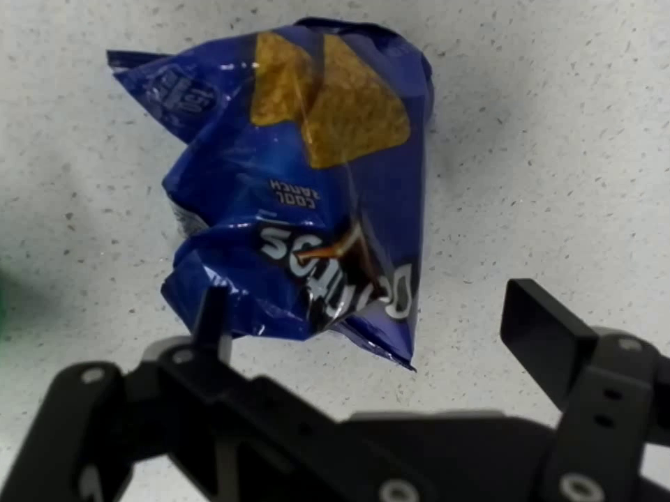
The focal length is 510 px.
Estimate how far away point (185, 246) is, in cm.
16.5
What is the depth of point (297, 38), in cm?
13.7
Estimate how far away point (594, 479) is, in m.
0.072
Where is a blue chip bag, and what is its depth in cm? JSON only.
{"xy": [293, 103], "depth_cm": 13.7}
